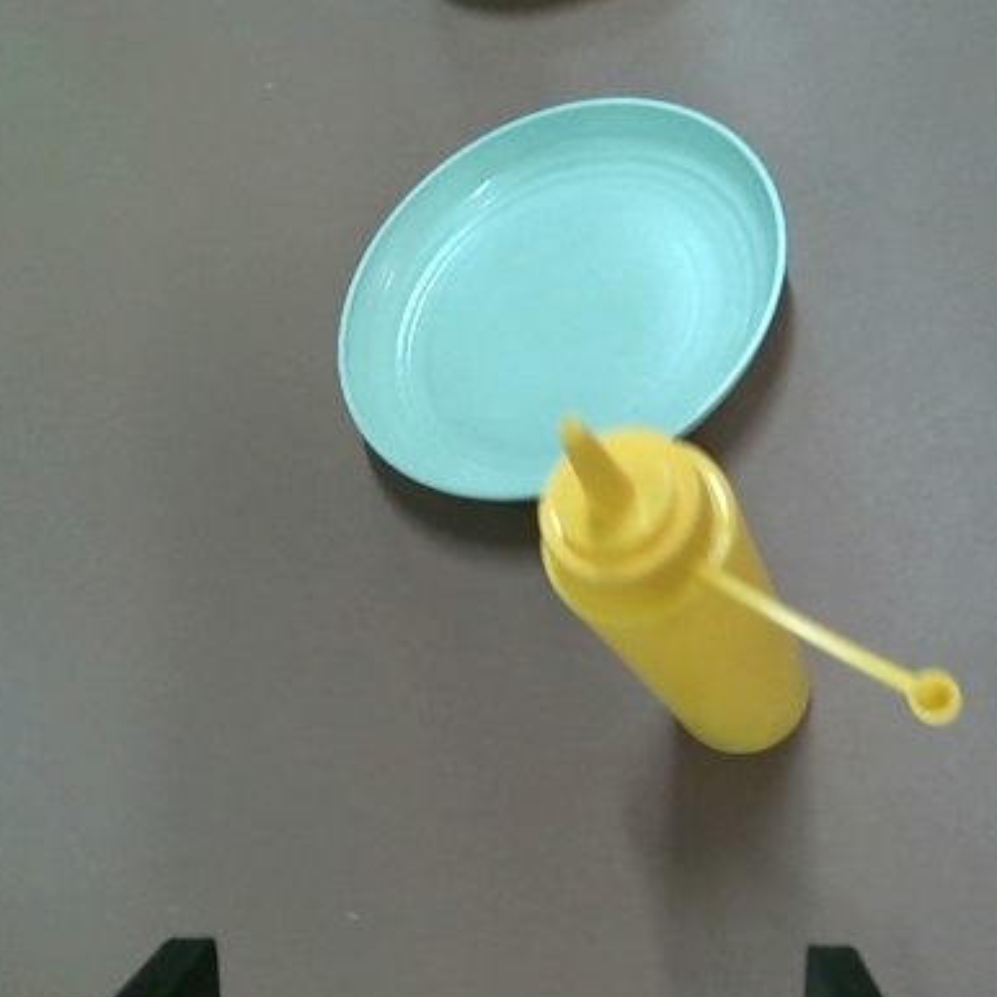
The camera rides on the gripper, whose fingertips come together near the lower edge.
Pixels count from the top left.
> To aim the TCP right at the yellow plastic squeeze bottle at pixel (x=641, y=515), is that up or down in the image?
up
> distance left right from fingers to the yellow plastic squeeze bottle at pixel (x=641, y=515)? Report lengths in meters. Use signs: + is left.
-0.023
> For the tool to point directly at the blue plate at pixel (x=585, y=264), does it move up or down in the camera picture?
up
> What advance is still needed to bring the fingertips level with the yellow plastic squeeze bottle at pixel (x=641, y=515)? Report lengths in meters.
0.059
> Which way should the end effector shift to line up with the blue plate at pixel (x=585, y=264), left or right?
right
